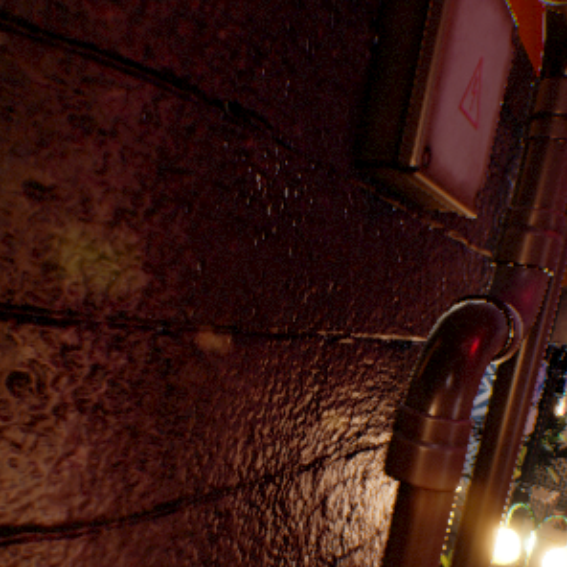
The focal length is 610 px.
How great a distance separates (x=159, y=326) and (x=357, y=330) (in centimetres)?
86

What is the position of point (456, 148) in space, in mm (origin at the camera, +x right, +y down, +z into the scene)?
(486, -364, 1809)

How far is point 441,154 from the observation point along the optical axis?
1715 millimetres

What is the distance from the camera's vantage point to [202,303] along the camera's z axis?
1238 millimetres

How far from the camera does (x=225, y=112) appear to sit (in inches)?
48.2

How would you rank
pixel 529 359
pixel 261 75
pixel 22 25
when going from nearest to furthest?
pixel 22 25
pixel 261 75
pixel 529 359

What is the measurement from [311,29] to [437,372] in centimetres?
104

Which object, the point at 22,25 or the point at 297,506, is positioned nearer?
the point at 22,25

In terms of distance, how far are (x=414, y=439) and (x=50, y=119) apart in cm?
139

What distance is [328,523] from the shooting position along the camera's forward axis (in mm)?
1935

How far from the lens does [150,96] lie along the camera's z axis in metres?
1.09

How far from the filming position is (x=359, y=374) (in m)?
1.94

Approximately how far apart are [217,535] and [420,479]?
75cm

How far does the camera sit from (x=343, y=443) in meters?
1.93

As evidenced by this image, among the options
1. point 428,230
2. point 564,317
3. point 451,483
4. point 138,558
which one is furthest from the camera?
point 564,317

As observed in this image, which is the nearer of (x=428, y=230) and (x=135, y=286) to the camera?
(x=135, y=286)

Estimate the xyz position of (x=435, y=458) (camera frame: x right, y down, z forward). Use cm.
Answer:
(48, 55, 185)

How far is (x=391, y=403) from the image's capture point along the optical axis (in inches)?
88.1

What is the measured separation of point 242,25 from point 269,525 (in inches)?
46.8

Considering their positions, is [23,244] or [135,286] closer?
[23,244]

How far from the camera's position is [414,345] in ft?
7.66

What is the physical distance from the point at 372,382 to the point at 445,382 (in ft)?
0.84

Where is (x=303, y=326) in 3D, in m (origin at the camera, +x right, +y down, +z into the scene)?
(0.05, 0.12, 1.59)
